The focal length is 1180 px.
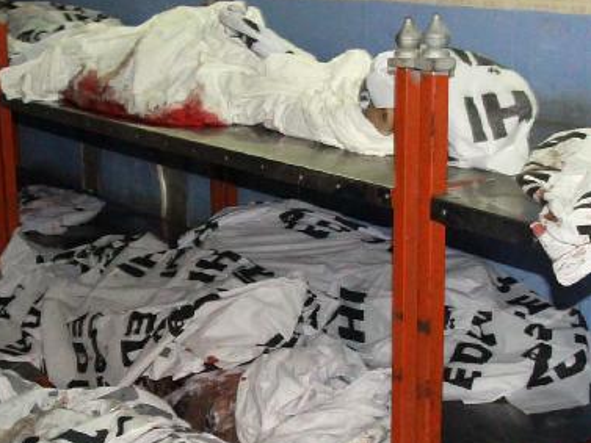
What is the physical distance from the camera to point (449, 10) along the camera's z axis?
361cm

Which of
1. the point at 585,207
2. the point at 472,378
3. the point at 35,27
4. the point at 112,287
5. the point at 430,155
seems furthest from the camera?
the point at 35,27

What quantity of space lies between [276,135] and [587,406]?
114 centimetres

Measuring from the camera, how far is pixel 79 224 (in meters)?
5.08

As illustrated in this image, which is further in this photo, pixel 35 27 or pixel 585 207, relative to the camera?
pixel 35 27

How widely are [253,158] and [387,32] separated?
104 cm

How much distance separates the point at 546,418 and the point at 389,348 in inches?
18.9

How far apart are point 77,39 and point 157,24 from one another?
383 mm

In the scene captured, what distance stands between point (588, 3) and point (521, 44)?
0.84 feet

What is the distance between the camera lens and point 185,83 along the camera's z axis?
11.7ft

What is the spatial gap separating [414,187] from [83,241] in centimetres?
264

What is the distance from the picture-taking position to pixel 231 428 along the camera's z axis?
120 inches

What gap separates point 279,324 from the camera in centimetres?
327

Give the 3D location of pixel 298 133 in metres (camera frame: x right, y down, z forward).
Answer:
(0.01, -0.24, 3.23)

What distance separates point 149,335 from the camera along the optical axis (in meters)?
3.35

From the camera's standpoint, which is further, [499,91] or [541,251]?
[499,91]

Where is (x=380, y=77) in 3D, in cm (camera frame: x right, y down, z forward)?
(21, -36, 295)

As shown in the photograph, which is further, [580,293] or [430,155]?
[580,293]

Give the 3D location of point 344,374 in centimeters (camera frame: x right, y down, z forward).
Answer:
(13, 41, 310)

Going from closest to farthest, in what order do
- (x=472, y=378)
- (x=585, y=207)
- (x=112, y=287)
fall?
(x=585, y=207) < (x=472, y=378) < (x=112, y=287)

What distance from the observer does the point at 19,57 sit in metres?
4.34

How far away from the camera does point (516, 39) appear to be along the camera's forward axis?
341 centimetres

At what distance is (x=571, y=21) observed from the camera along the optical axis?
3.25 meters
